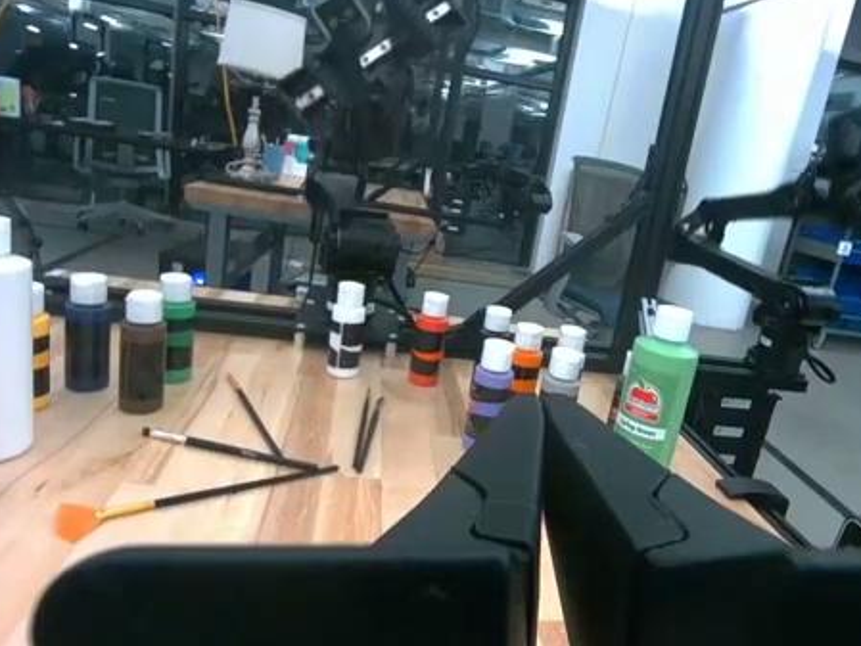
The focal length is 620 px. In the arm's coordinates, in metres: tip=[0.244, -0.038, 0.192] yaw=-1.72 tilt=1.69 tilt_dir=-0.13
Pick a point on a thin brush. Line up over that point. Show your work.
Thin brush: pixel (79, 516)
Where the gripper would land: below the picture
Gap right in the picture ≈ -0.236 m
Gap up in the picture ≈ 0.237 m
Picture right, in the arm's axes = (cos(yaw), sin(yaw)) = (cos(-1.72), sin(-1.72)) = (-0.149, -0.989)
Picture up, in the arm's axes = (-sin(yaw), cos(yaw)) = (0.989, -0.149)
Move = gap right × picture right + gap up × picture up = -0.236 × (-0.149, -0.989) + 0.237 × (0.989, -0.149) = (0.270, 0.198) m
Goal = tip + move = (0.244, -0.038) + (0.270, 0.198) = (0.514, 0.160) m
Distance to move = √(0.270² + 0.198²) = 0.335 m
Lined up before the move (within 0.02 m)? 0.335 ≥ 0.02, so no
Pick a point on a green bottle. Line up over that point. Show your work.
Green bottle: pixel (658, 380)
Where the gripper would land: below the picture
Gap right in the picture ≈ 0.129 m
Gap up in the picture ≈ 0.341 m
Picture right, in the arm's axes = (cos(yaw), sin(yaw)) = (cos(-1.72), sin(-1.72)) = (-0.149, -0.989)
Picture up, in the arm's axes = (-sin(yaw), cos(yaw)) = (0.989, -0.149)
Move = gap right × picture right + gap up × picture up = 0.129 × (-0.149, -0.989) + 0.341 × (0.989, -0.149) = (0.318, -0.178) m
Goal = tip + move = (0.244, -0.038) + (0.318, -0.178) = (0.562, -0.216) m
Distance to move = √(0.318² + (-0.178)²) = 0.364 m
Lined up before the move (within 0.02 m)? 0.364 ≥ 0.02, so no
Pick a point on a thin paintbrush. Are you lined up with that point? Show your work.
Thin paintbrush: pixel (198, 443)
Where the gripper would land: below the picture
Gap right in the picture ≈ -0.211 m
Gap up in the picture ≈ 0.341 m
Picture right, in the arm's axes = (cos(yaw), sin(yaw)) = (cos(-1.72), sin(-1.72)) = (-0.149, -0.989)
Picture up, in the arm's axes = (-sin(yaw), cos(yaw)) = (0.989, -0.149)
Move = gap right × picture right + gap up × picture up = -0.211 × (-0.149, -0.989) + 0.341 × (0.989, -0.149) = (0.369, 0.158) m
Goal = tip + move = (0.244, -0.038) + (0.369, 0.158) = (0.613, 0.120) m
Distance to move = √(0.369² + 0.158²) = 0.401 m
Lined up (within 0.02 m)? 0.401 ≥ 0.02, so no
